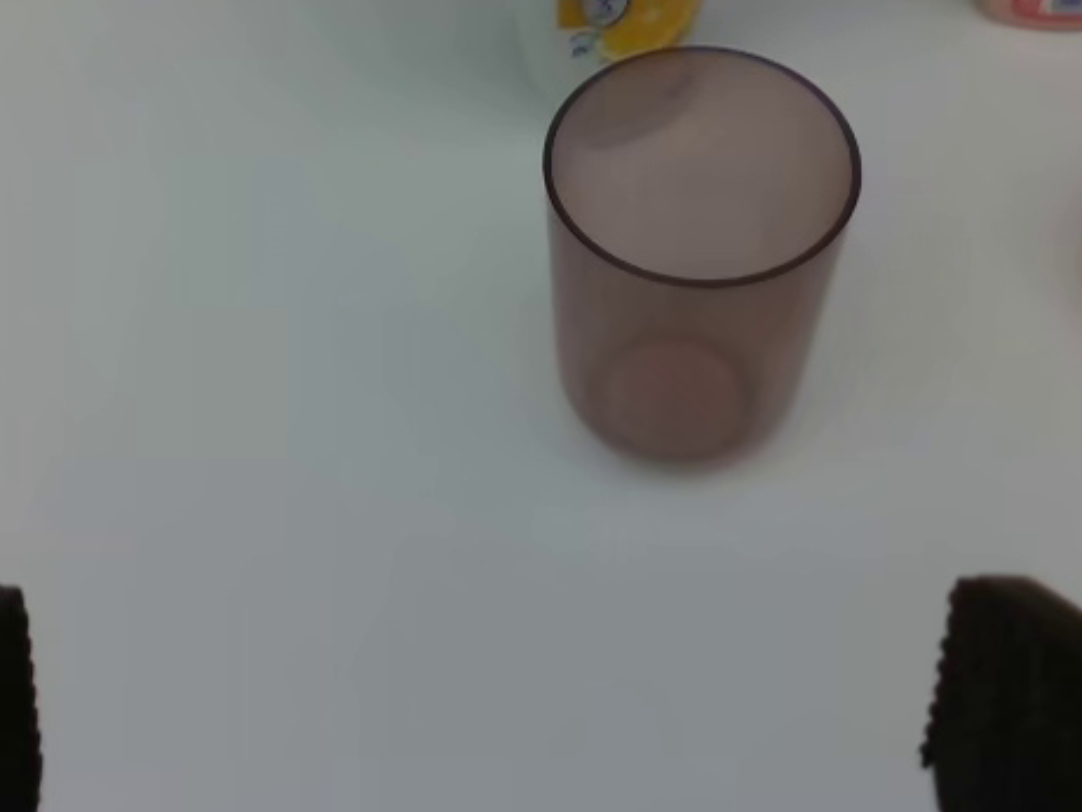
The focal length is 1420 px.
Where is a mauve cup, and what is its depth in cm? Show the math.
Pixel: (705, 177)
Edge pixels: (702, 48), (702, 461)
Apparent span = 461 - 48 = 413 px
Real span ≈ 10.8 cm
Depth = focal length × real span / apparent span = 1420 × 10.8 / 413 = 37.1 cm
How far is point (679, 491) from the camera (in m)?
0.385
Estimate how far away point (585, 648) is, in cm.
36.1
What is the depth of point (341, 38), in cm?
49.1
